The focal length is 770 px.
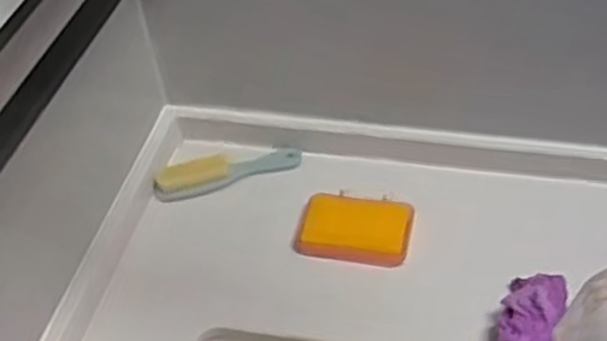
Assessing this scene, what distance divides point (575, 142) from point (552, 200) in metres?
0.075

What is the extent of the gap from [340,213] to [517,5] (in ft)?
0.918

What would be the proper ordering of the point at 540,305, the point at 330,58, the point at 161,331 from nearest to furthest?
the point at 540,305 < the point at 161,331 < the point at 330,58

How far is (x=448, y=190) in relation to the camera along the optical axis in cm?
87.5

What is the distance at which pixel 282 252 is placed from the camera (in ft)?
2.981

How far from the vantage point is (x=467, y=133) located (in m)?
0.834

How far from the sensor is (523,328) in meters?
0.655

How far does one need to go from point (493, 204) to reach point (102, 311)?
44.0 cm

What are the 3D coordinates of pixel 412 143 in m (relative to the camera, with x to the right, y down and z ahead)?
(0.121, -0.029, 0.848)

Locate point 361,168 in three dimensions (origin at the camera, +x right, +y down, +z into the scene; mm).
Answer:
(67, -3, 880)

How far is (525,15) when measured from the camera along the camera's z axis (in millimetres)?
760

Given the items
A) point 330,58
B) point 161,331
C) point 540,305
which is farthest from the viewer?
point 330,58

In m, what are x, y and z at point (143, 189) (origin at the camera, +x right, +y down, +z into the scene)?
(-0.177, 0.022, 0.861)

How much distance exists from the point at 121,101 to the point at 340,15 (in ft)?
0.887

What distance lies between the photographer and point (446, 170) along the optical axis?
2.822ft

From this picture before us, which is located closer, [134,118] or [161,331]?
[161,331]

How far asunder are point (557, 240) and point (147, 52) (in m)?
0.510

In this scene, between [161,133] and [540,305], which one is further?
[161,133]

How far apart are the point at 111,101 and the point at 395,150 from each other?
1.065ft

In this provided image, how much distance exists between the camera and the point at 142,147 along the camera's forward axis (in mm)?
929

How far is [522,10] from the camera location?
77.9 centimetres

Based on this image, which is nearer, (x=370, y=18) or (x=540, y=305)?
(x=540, y=305)

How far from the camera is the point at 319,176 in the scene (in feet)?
2.931
